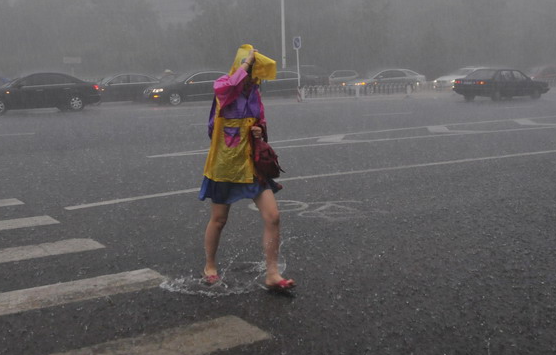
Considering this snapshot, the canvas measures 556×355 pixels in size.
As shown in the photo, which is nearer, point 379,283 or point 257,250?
point 379,283

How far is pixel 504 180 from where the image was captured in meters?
9.08

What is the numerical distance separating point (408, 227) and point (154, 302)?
2.90 meters

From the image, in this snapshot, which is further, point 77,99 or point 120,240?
point 77,99

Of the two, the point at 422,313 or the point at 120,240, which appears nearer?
the point at 422,313

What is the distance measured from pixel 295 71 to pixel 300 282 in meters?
30.9

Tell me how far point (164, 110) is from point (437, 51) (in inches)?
1096

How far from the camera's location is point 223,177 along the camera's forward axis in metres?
4.60

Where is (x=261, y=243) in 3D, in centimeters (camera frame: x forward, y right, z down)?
(604, -14, 58)

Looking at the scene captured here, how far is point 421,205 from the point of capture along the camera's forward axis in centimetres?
753

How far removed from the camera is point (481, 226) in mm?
6582

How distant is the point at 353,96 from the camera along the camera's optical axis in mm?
31613

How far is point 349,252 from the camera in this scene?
572 cm

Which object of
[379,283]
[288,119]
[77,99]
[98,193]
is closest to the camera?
[379,283]

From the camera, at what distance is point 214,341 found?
3.90 m

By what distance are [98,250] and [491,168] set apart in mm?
6324

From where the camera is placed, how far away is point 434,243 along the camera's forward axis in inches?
235

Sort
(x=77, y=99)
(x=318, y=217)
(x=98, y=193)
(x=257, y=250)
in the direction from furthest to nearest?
(x=77, y=99), (x=98, y=193), (x=318, y=217), (x=257, y=250)

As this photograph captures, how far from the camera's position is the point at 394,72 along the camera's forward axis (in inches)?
1476

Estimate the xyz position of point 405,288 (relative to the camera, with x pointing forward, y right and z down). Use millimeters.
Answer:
(4799, 886, 771)

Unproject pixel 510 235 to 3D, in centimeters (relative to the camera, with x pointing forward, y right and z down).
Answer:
(624, 211, 53)

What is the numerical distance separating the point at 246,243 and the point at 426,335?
236cm

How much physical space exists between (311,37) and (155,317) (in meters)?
44.5
